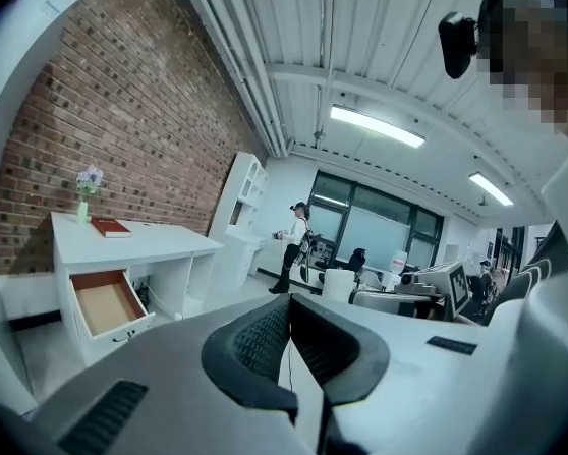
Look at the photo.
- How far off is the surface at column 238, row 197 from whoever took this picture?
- The surface at column 238, row 197 sits about 2182 mm away.
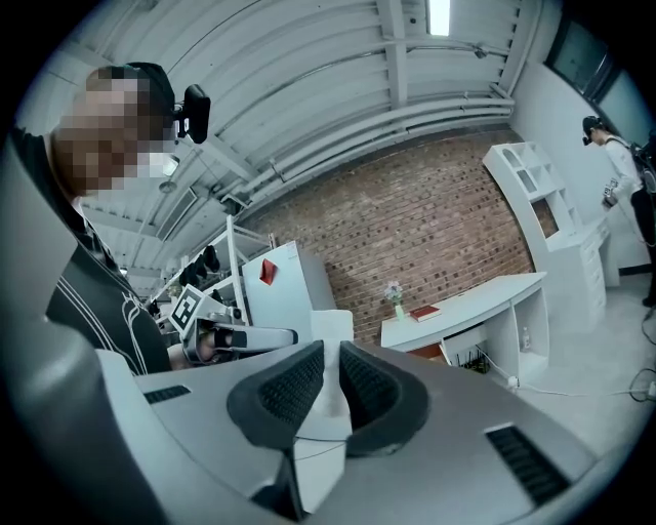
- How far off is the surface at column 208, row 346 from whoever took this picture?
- The surface at column 208, row 346 sits about 151 mm away.
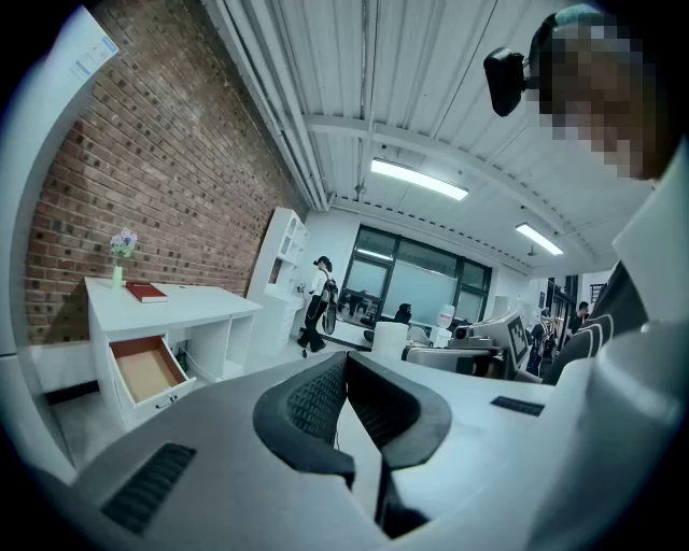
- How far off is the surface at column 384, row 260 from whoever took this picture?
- The surface at column 384, row 260 sits about 3882 mm away.
